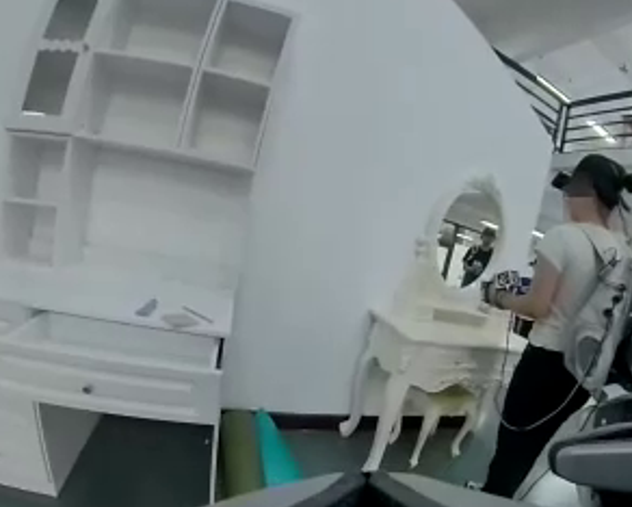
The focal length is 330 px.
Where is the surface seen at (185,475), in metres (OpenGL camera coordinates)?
(-0.587, -0.910, -1.163)

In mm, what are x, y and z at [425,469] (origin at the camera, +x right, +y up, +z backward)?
(568, -1147, -1444)

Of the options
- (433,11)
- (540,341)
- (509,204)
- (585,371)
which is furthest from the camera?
(509,204)

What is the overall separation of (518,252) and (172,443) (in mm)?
2237

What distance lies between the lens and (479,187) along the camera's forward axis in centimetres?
169.7

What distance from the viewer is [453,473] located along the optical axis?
4.680 feet

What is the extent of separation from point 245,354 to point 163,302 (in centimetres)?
61.9

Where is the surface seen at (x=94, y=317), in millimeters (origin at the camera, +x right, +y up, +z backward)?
(-621, -156, -830)

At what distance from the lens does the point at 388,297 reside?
5.591 feet

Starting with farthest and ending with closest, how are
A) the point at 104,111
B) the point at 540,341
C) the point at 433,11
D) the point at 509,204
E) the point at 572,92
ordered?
1. the point at 572,92
2. the point at 509,204
3. the point at 433,11
4. the point at 104,111
5. the point at 540,341

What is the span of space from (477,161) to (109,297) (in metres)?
1.852

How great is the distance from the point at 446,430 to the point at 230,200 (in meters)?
1.885

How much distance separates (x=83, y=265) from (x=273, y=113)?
104.3cm

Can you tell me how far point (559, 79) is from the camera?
3.879 m

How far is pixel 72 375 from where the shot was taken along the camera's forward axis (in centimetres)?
63.6

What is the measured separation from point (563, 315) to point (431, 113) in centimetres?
119.4

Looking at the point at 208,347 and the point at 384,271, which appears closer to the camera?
the point at 208,347

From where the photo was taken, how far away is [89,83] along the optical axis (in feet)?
3.603

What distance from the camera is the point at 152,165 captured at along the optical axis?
138.2 cm

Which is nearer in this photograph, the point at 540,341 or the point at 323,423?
the point at 540,341

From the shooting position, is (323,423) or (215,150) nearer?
(215,150)

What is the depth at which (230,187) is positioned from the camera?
1462 millimetres

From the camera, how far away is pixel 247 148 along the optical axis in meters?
1.444
